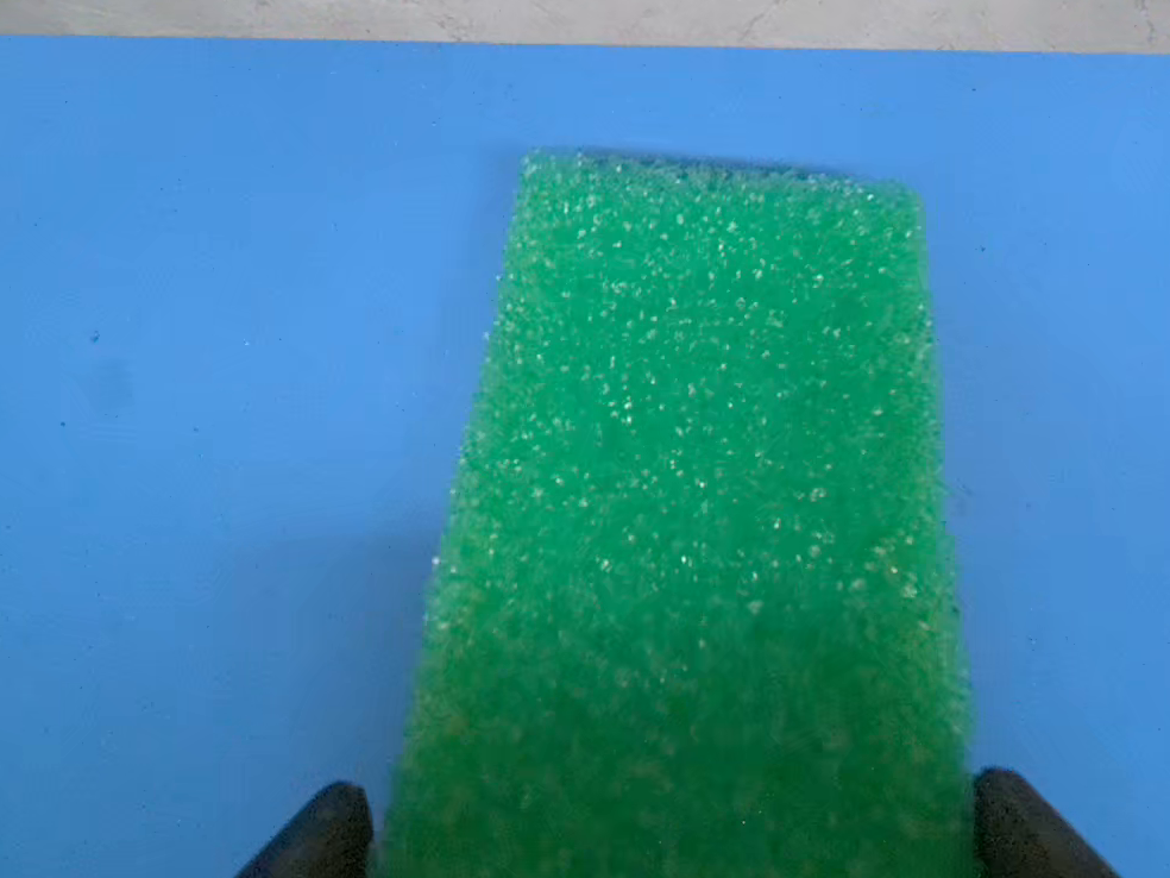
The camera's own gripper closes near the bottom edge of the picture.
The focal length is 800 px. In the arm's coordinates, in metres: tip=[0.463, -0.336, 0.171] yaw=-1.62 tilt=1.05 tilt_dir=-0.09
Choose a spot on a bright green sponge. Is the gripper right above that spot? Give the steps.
Bright green sponge: at (691, 588)
Where the gripper would land: (668, 833)
Error right in the picture ≈ 0.002 m
Error up in the picture ≈ 0.023 m
Picture right, in the arm's axes = (cos(yaw), sin(yaw)) = (cos(-1.62), sin(-1.62)) = (-0.049, -0.999)
Picture up, in the arm's axes = (-sin(yaw), cos(yaw)) = (0.999, -0.049)
Move = error right * picture right + error up * picture up = 0.002 * (-0.049, -0.999) + 0.023 * (0.999, -0.049) = (0.023, -0.003) m
New position = tip + move = (0.463, -0.336) + (0.023, -0.003) = (0.486, -0.339) m
Distance to move = sqrt(0.023^2 + (-0.003)^2) = 0.023 m
Lined up (within 0.02 m)? 0.023 >= 0.02, so no
